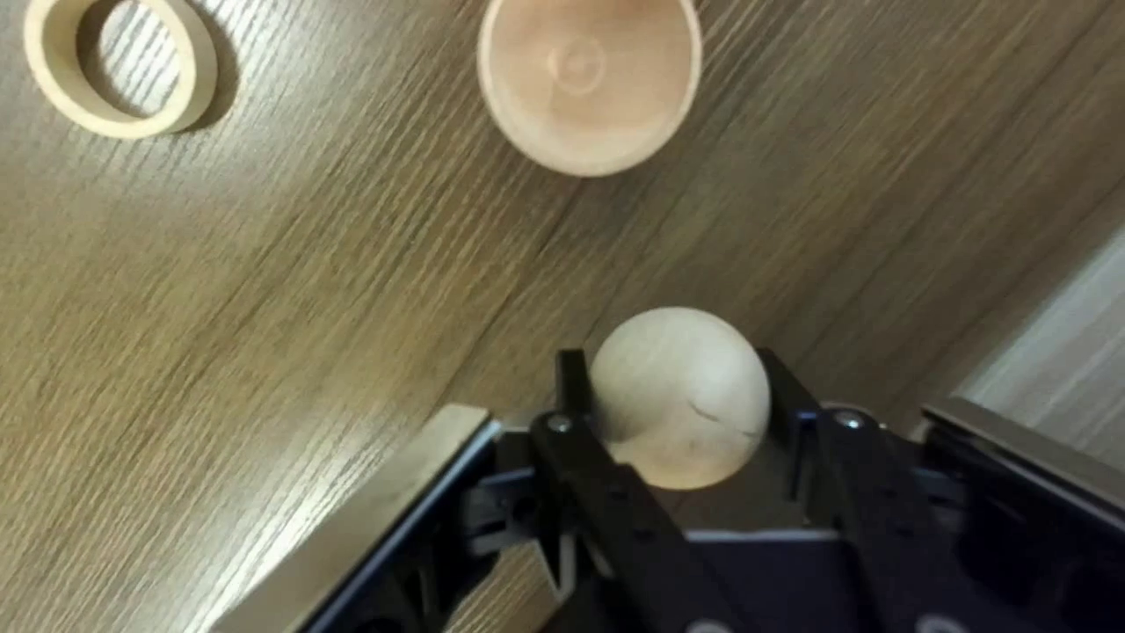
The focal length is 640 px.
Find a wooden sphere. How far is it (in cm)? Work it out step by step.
Location: (681, 403)
Opposite edges: (666, 307), (699, 489)
Span in pixels = sqrt((699 - 666)**2 + (489 - 307)**2) = 185 px
Physical span ~ 4.2 cm
Depth = focal length * physical span / span in pixels = 640 * 4.2 / 185 = 14.5 cm
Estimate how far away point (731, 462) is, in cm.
14.4
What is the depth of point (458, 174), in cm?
19.6
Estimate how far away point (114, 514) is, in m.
0.23
